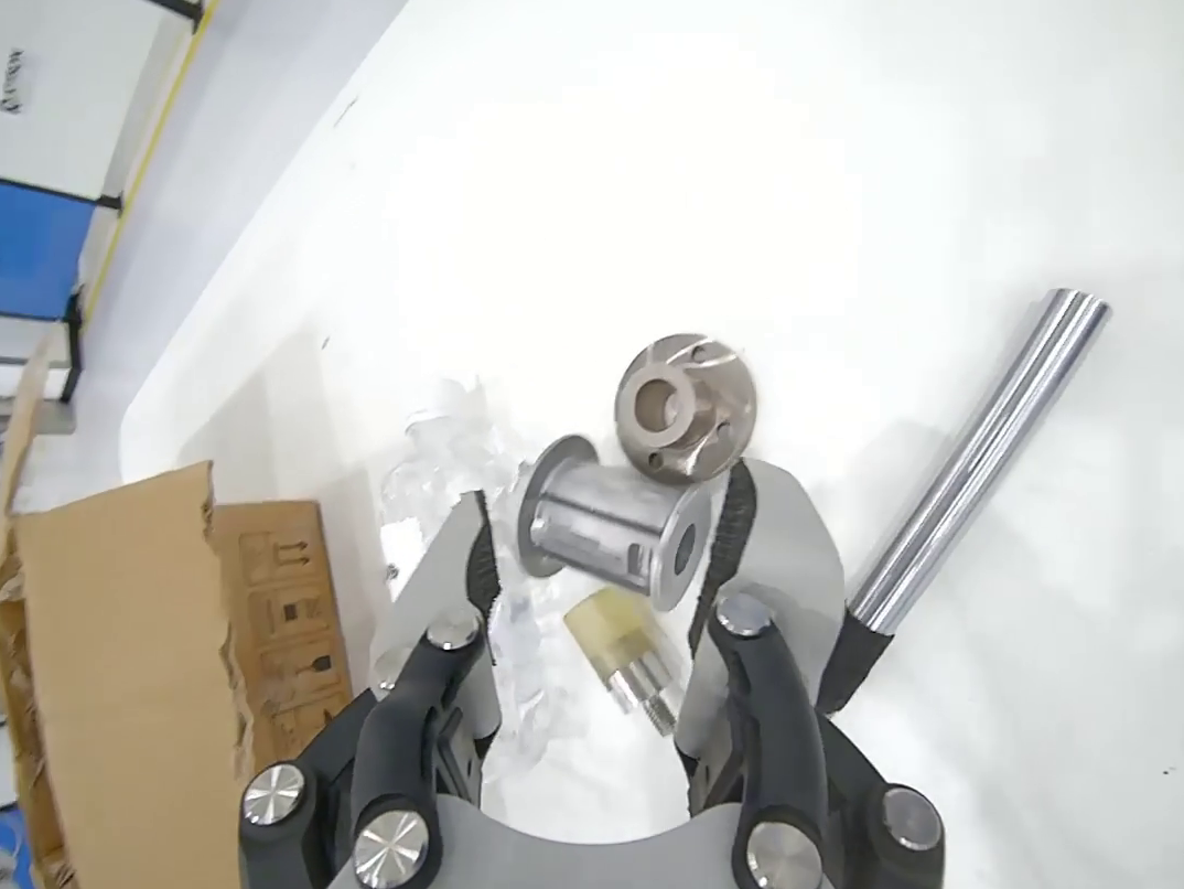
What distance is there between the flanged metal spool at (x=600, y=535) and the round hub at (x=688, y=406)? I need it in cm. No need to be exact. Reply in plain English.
Just about 5 centimetres.

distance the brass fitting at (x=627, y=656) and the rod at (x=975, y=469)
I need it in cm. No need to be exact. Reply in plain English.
About 13 centimetres, straight-line.

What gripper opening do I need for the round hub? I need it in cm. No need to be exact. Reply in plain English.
Close to 5 centimetres.

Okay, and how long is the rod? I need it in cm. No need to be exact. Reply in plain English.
I make the rod about 11 centimetres.

